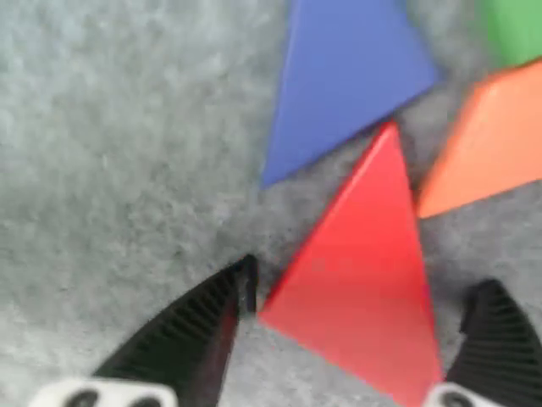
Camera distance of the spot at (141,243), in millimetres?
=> 120 millimetres
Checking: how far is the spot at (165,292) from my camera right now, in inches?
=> 5.0 inches
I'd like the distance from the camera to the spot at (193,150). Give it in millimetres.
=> 104 millimetres
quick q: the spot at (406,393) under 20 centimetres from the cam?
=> yep
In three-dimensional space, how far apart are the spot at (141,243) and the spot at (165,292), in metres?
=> 0.020 metres
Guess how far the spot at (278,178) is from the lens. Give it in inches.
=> 4.0 inches
